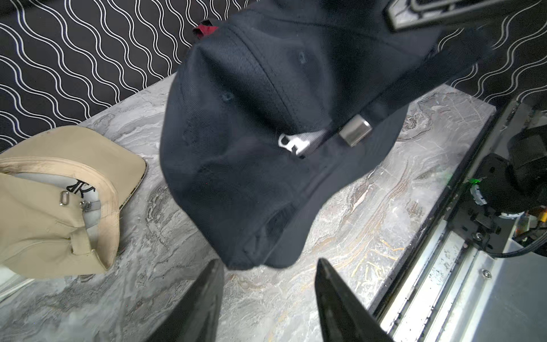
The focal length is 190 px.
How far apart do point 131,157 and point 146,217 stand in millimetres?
135

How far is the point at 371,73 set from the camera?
142 millimetres

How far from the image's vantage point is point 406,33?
4.78 inches

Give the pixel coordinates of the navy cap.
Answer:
(236, 133)

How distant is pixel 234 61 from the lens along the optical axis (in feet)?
0.44

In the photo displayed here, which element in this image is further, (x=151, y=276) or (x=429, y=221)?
(x=429, y=221)

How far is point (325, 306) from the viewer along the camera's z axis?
8.1 cm

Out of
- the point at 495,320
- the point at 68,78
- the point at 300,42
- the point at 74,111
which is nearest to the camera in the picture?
the point at 300,42

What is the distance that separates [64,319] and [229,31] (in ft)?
1.47

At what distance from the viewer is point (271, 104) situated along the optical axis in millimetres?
142

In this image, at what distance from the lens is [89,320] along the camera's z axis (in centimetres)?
28.8

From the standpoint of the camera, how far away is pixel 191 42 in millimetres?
575

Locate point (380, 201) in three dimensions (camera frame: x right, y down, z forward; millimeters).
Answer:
(207, 69, 355)

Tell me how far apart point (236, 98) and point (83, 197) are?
1.292ft

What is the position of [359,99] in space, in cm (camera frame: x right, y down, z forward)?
(7.3, -4.7, 15.4)

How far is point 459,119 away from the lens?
443 millimetres

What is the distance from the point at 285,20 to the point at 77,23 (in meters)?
0.54

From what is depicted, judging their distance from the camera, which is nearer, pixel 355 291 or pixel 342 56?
pixel 342 56
